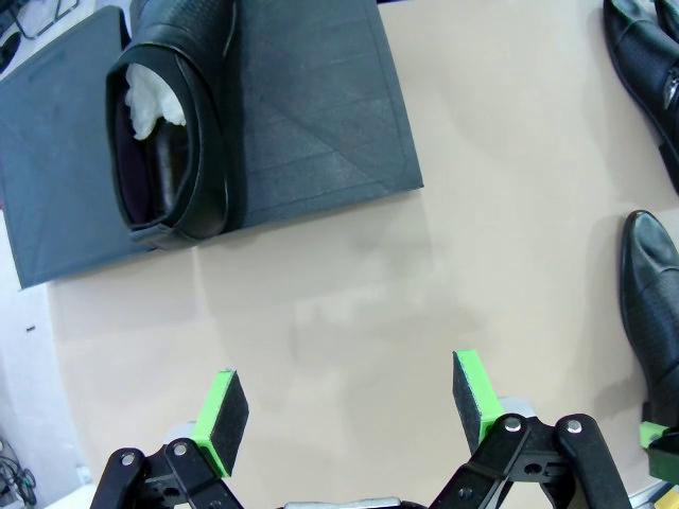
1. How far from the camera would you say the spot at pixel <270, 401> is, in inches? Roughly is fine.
14
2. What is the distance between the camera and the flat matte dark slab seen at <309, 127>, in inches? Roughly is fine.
11
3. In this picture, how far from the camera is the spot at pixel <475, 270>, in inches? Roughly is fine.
13
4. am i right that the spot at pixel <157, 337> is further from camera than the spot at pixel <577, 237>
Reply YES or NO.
YES
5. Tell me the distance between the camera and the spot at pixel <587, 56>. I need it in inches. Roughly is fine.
13
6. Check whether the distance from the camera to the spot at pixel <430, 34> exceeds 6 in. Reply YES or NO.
YES
